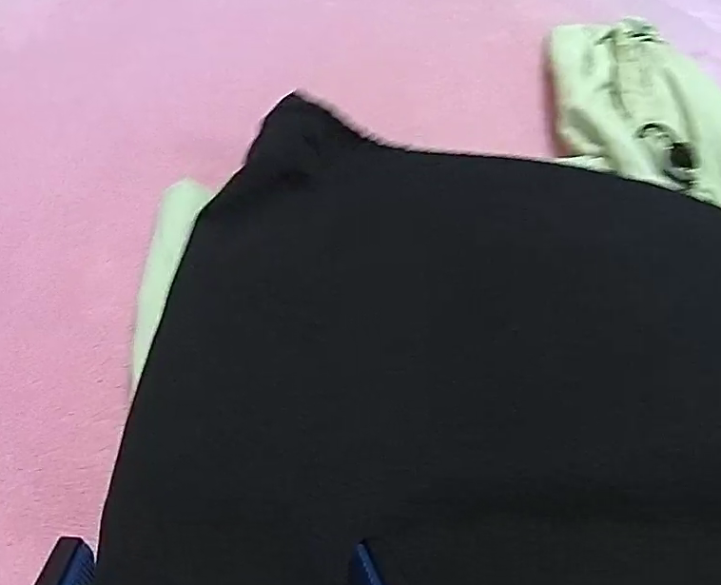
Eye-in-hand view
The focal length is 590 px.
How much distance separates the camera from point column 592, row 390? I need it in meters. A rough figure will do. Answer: The camera depth at point column 592, row 390 is 0.17 metres.
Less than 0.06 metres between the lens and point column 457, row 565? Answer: no
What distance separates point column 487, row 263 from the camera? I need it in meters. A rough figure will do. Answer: The picture puts point column 487, row 263 at a depth of 0.20 metres.
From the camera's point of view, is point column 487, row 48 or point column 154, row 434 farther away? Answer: Of point column 154, row 434 and point column 487, row 48, the one farther from the camera is point column 487, row 48.
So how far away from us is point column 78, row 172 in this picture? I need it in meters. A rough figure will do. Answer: The camera is separated from point column 78, row 172 by 0.25 metres.
